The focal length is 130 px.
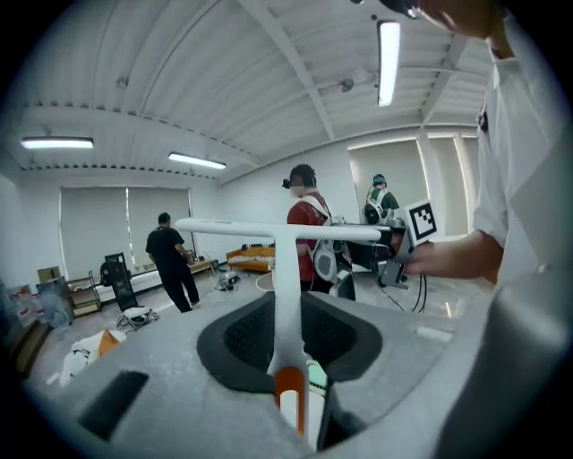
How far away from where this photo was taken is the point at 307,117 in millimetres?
2011

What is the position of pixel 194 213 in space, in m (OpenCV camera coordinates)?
(-2.873, -0.354, 3.729)

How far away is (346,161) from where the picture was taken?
268.8 centimetres

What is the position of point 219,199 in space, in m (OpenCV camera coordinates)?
(-2.389, -0.913, 4.469)

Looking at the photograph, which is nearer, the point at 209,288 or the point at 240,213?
the point at 209,288

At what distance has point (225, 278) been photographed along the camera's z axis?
263.8cm

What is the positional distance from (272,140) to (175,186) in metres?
3.06

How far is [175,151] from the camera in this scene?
2.13 m

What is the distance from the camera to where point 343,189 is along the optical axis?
2.79 m

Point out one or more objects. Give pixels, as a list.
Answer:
- squeegee (286,235)

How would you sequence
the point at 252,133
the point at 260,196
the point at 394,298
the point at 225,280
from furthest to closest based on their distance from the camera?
1. the point at 260,196
2. the point at 225,280
3. the point at 252,133
4. the point at 394,298

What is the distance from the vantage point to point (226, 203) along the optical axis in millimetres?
4324

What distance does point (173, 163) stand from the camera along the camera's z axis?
257.8 cm

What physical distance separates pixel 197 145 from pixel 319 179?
2660 mm

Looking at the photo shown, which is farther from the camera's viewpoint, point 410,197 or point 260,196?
point 260,196

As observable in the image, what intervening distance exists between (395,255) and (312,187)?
33.26 inches

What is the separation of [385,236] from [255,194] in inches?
151.18

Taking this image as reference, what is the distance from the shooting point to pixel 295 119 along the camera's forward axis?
2041 mm
